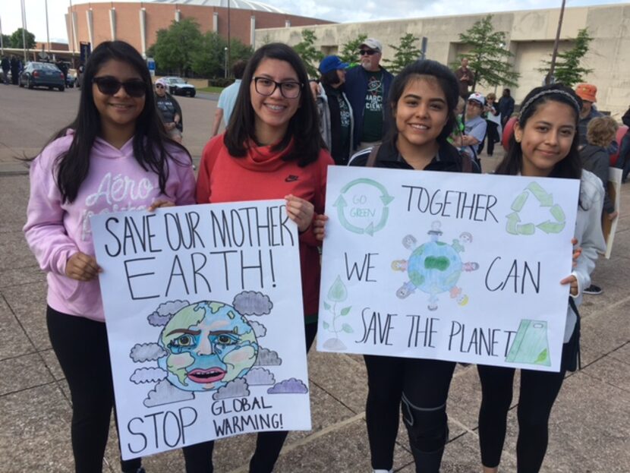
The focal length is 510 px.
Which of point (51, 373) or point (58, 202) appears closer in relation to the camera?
point (58, 202)

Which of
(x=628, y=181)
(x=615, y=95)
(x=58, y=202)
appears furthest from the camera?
(x=615, y=95)

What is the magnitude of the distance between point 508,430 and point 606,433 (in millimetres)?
543

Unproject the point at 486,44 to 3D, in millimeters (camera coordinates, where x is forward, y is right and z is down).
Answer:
(34312, 11643, -13005)

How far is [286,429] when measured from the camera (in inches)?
78.8

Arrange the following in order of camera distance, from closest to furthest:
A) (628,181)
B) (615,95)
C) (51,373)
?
(51,373) → (628,181) → (615,95)

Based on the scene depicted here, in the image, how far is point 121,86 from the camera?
5.81 feet

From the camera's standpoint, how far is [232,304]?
6.17 feet

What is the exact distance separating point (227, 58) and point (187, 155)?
6561cm

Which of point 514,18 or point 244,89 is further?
point 514,18

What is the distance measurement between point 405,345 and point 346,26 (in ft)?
180

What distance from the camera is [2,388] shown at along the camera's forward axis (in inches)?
114

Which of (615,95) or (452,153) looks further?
(615,95)

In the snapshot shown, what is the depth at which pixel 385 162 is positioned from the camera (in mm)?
2014

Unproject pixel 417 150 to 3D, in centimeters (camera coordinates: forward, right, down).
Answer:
(201, 40, -34)

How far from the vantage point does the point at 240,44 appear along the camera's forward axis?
6900 cm

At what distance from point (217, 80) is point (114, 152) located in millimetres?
60334

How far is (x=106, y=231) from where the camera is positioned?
1718 mm

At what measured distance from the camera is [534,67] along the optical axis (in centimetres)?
3828

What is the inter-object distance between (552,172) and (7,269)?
4.50 metres

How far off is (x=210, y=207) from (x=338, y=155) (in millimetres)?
3548

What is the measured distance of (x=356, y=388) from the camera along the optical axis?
10.2ft

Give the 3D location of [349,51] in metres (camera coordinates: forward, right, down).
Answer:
(46.41, 3.16, -16.96)
